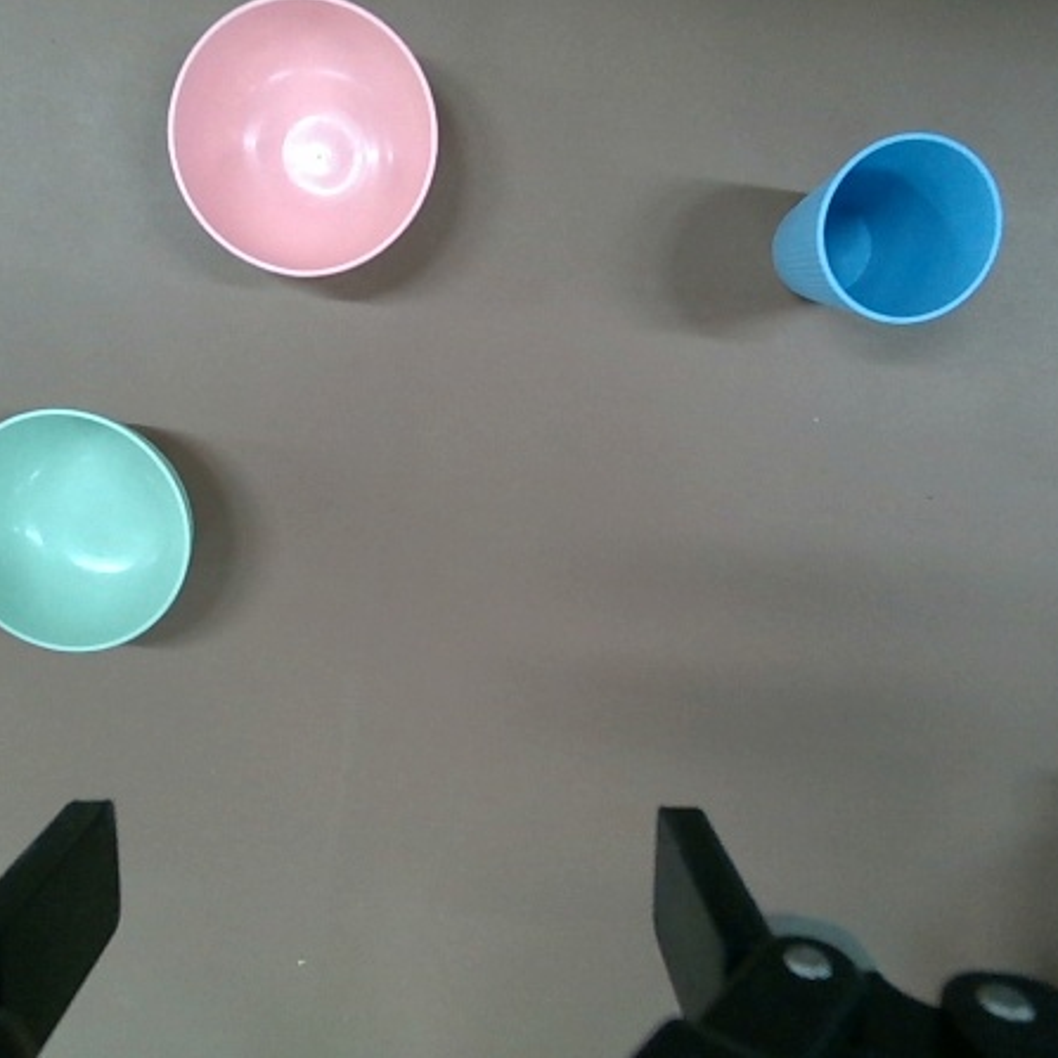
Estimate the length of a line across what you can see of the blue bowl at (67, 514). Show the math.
Physical span ~ 13.4 cm
Edge pixels: (68, 410), (68, 649)
Apparent span = 649 - 410 = 239 px
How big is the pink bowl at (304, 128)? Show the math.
Physical span ~ 13.5 cm
Edge pixels: (204, 34), (401, 232)
Apparent span = sqrt((401 - 204)**2 + (232 - 34)**2) = 279 px
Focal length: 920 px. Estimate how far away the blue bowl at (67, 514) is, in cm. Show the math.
Distance from the camera = focal length * physical span / apparent span = 920 * 13.4 / 239 = 51.6 cm
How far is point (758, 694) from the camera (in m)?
0.558
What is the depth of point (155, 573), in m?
0.535
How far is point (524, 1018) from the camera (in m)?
0.602
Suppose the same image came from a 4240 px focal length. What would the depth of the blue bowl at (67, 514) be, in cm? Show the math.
Distance from the camera = focal length * physical span / apparent span = 4240 * 13.4 / 239 = 237.7 cm
